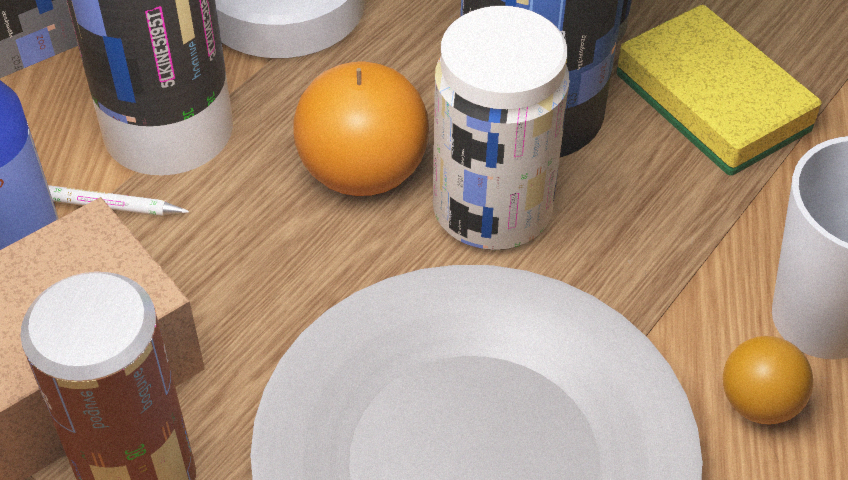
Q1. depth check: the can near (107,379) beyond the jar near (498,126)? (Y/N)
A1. N

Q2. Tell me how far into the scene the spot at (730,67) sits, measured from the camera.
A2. Approximately 767 millimeters

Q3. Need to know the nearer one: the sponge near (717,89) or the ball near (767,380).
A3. The ball

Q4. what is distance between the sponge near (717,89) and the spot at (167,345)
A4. Approximately 348 millimeters

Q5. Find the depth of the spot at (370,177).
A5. Approximately 697 millimeters

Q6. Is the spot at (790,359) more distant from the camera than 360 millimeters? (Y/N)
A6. Y

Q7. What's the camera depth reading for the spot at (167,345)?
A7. Approximately 626 millimeters

